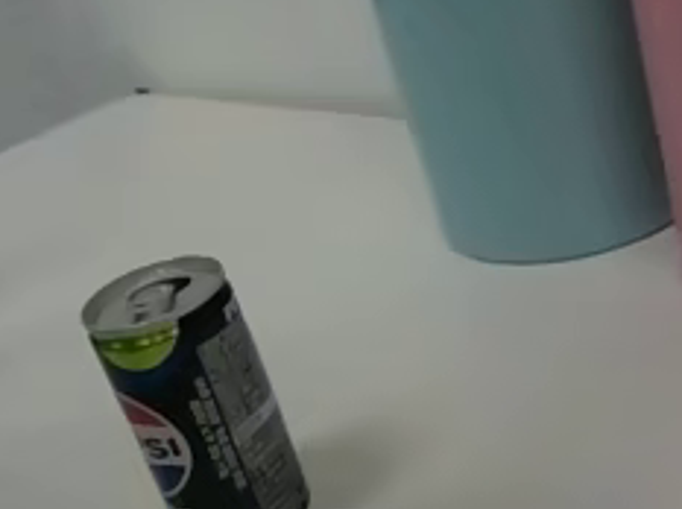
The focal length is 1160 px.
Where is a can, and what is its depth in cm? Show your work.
Pixel: (197, 411)
Opposite edges: (136, 438), (269, 377)
Span in the image = √((269 − 136)² + (438 − 377)²) = 146 px
Physical span ≈ 5.1 cm
Distance from the camera = focal length × physical span / span in the image = 1160 × 5.1 / 146 = 40.5 cm
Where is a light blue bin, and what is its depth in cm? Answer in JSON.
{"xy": [507, 1], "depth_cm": 51.2}
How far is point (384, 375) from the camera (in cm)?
52.1
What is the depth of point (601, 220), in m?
0.565
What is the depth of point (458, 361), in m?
0.519
